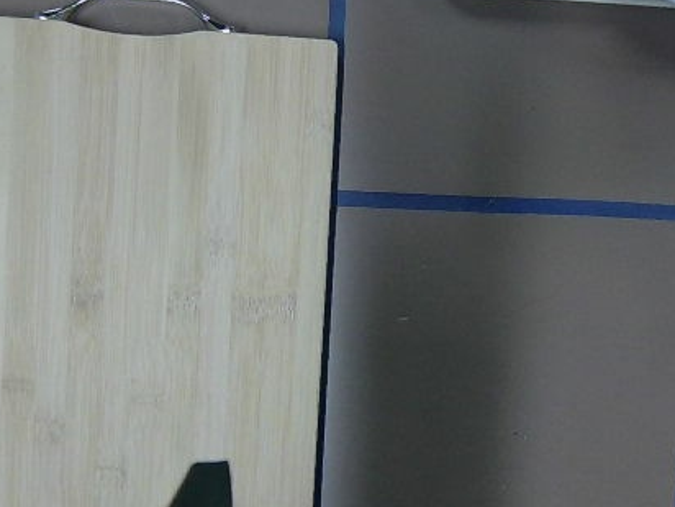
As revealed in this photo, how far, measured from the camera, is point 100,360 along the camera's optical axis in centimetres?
47.7

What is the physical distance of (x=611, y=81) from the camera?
1.508ft

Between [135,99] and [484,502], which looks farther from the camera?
[484,502]

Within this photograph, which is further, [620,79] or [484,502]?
[484,502]

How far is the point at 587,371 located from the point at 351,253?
0.169m

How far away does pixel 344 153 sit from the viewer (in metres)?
0.469

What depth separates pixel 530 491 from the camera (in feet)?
1.617

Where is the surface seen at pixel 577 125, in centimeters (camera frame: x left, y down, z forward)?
(-15.0, -8.0, 46.3)

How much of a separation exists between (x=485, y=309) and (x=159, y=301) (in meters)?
0.201

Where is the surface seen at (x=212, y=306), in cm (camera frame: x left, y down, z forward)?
(7.6, 3.1, 47.1)

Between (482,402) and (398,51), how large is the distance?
0.228m

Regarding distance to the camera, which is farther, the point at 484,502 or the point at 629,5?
the point at 484,502

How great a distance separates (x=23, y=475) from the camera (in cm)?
48.8

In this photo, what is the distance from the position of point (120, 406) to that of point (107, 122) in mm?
172

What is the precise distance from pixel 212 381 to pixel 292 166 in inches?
5.52

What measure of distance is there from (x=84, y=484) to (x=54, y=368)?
2.93 inches

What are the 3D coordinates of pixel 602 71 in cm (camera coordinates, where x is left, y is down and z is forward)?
(-16.5, -11.4, 45.9)

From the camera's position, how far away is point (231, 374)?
0.477 m

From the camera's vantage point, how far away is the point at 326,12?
45.8cm

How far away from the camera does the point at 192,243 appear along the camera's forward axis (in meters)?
0.466

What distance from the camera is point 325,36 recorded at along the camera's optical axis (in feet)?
1.509
